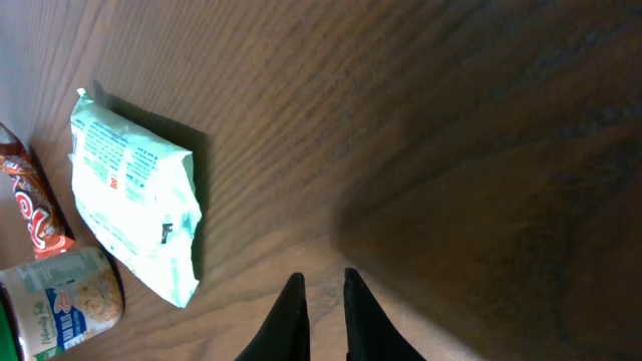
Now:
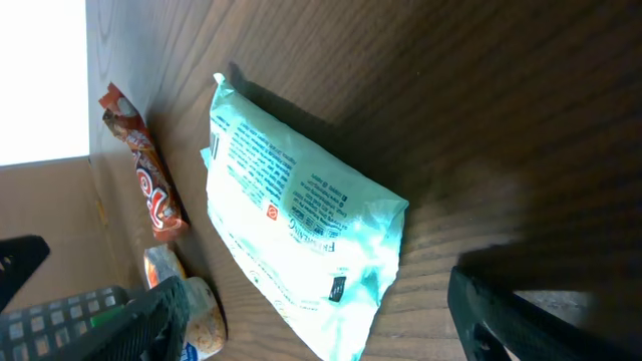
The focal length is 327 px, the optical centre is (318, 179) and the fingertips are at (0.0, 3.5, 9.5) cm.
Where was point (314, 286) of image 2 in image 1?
[149, 234]
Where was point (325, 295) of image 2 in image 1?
[158, 240]
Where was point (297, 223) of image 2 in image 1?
[129, 185]
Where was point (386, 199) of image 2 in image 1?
[178, 150]
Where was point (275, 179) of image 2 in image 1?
[115, 157]
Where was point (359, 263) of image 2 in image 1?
[176, 207]
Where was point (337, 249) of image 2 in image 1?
[158, 199]
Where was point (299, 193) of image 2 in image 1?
[130, 162]
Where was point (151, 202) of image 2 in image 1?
[32, 223]
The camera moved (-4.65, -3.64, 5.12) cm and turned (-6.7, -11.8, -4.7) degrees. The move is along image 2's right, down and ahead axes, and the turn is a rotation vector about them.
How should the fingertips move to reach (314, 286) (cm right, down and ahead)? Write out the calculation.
Match in image 1: (149, 234)
Lens distortion: small
Without the rotation = (149, 234) rotated by (6.7, 11.8, 4.7) degrees = (226, 182)
Shift in y = 182 - 286 = -104 px
Pixels from centre = 182 - 179 = 3 px
Depth = (focal length * move down - pixels from centre * move ahead) / shift = (327 * (-3.64) - 3 * 5.12) / (-104) = (-1190.28 - 15.36) / (-104) = -1205.64 / (-104) = 11.6 cm
Right of the camera = (x - centre x) * depth / focal length = (314 - 318) * 11.6 / 327 = -0.1 cm
Down from the camera = (y - centre y) * depth / focal length = (286 - 179) * 11.6 / 327 = 3.8 cm
Offset = (right, down, depth) - fingertips = (-0.1, 3.8, 11.6) - (0.0, 3.5, 9.5) = (-0.1, 0.3, 2.1) cm
If I closed now, would that point be between the fingertips? no
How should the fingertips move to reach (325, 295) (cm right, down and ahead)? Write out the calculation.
Match in image 1: (158, 240)
Lens distortion: small
Without the rotation = (158, 240) rotated by (6.7, 11.8, 4.7) degrees = (234, 189)
Shift in y = 189 - 295 = -106 px
Pixels from centre = 189 - 179 = 10 px
Depth = (focal length * move down - pixels from centre * move ahead) / shift = (327 * (-3.64) - 10 * 5.12) / (-106) = (-1190.28 - 51.2) / (-106) = -1241.48 / (-106) = 11.7 cm
Right of the camera = (x - centre x) * depth / focal length = (325 - 318) * 11.7 / 327 = 0.3 cm
Down from the camera = (y - centre y) * depth / focal length = (295 - 179) * 11.7 / 327 = 4.2 cm
Offset = (right, down, depth) - fingertips = (0.3, 4.2, 11.7) - (0.0, 3.5, 9.5) = (0.3, 0.7, 2.2) cm
If I closed now, would that point be between the fingertips? no
